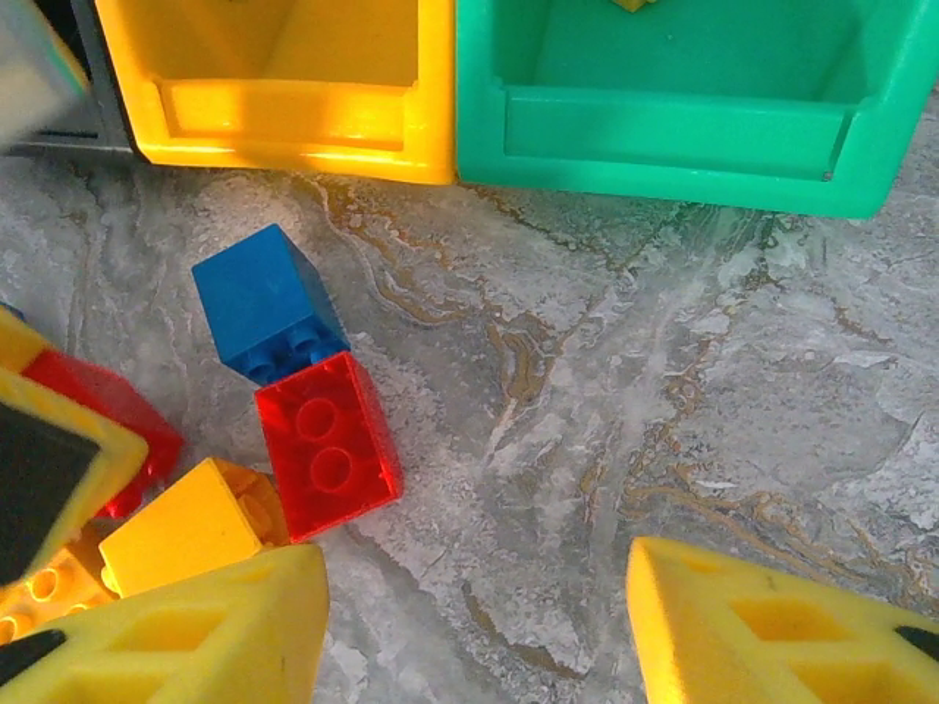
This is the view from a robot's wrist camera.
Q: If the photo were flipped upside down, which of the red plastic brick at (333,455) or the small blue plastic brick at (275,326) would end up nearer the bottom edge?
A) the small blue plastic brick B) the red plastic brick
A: A)
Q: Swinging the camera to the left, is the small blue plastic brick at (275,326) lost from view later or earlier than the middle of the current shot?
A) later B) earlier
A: A)
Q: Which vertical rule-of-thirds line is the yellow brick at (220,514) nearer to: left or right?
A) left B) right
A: A)
